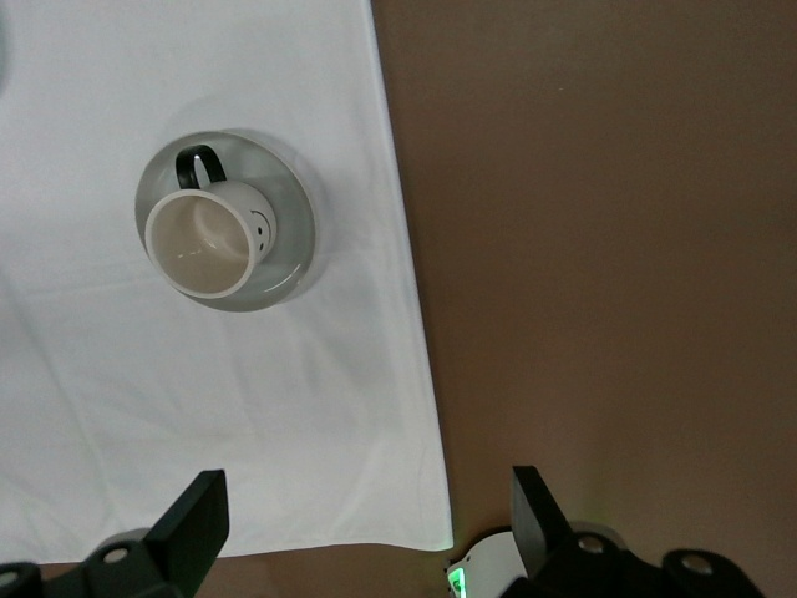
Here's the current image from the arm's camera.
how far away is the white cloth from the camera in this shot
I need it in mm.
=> The white cloth sits about 579mm away.
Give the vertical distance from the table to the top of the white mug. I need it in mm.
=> It reaches 89mm.
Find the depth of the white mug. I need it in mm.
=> Approximately 494mm.
